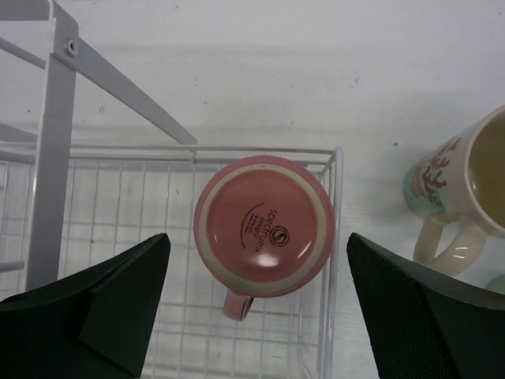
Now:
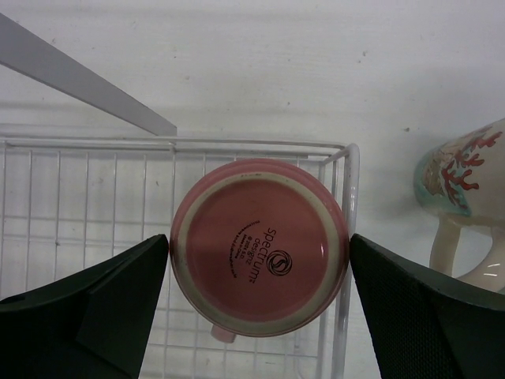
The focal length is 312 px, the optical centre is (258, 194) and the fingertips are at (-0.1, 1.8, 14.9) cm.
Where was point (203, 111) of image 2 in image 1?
[218, 128]
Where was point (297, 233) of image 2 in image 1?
[293, 212]
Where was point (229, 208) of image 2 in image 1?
[240, 192]
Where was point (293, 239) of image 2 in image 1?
[291, 218]
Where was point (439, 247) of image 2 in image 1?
[423, 242]
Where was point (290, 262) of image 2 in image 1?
[288, 236]
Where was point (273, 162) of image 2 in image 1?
[275, 157]
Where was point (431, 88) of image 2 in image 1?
[415, 109]
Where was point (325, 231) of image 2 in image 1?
[315, 211]
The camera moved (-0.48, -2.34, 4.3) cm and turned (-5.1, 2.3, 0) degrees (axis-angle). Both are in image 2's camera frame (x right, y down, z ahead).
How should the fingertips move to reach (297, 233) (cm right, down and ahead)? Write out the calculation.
In image 1: (293, 212)
Lens distortion: small
Corrected for the turn = (293, 212) rotated by (5.1, -2.3, 0) degrees = (280, 184)
Disparity in y = 184 − 233 = -49 px
Pixels from centre = 184 − 194 = -10 px
Depth = (focal length × move down − pixels from centre × move ahead) / disparity = (312 × (-2.34) − (-10) × 4.3) / (-49) = (-730.08 − (-43)) / (-49) = -687.08 / (-49) = 14.0 cm
Right of the camera = (x − centre x) × depth / focal length = (297 − 258) × 14.0 / 312 = 1.8 cm
Down from the camera = (y − centre y) × depth / focal length = (233 − 194) × 14.0 / 312 = 1.8 cm
Offset = (right, down, depth) − fingertips = (1.8, 1.8, 14.0) − (-0.1, 1.8, 14.9) = (1.9, 0.0, -0.9) cm
Is that point where the fingertips would close? yes
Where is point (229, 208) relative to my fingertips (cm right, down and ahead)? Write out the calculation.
In image 1: (240, 192)
Lens distortion: small
Corrected for the turn = (240, 192) rotated by (5.1, -2.3, 0) degrees = (227, 164)
Disparity in y = 164 − 208 = -44 px
Pixels from centre = 164 − 194 = -30 px
Depth = (focal length × move down − pixels from centre × move ahead) / disparity = (312 × (-2.34) − (-30) × 4.3) / (-44) = (-730.08 − (-129)) / (-44) = -601.08 / (-44) = 13.7 cm
Right of the camera = (x − centre x) × depth / focal length = (229 − 258) × 13.7 / 312 = -1.3 cm
Down from the camera = (y − centre y) × depth / focal length = (208 − 194) × 13.7 / 312 = 0.6 cm
Offset = (right, down, depth) − fingertips = (-1.3, 0.6, 13.7) − (-0.1, 1.8, 14.9) = (-1.2, -1.2, -1.2) cm
Is that point where the fingertips would close? maybe
